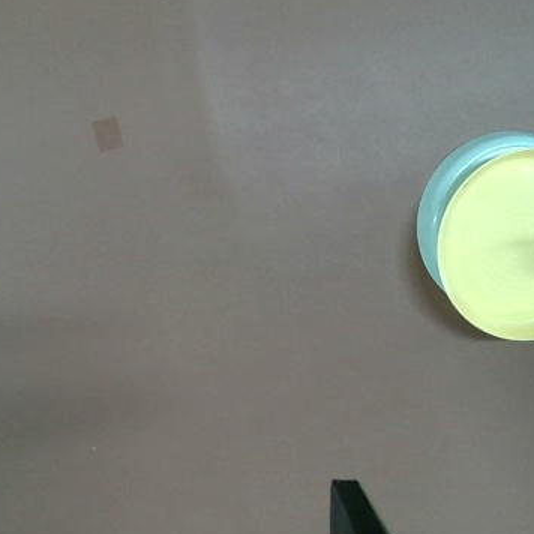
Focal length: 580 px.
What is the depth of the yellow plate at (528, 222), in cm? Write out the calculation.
Actual size ≈ 18.3 cm
Opposite edges: (532, 150), (532, 339)
Size in pixels = 339 - 150 = 189 px
Distance from the camera = focal length · actual size / size in pixels = 580 · 18.3 / 189 = 56.2 cm
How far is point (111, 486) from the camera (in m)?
0.605
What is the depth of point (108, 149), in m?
0.564
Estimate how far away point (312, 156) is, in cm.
57.0
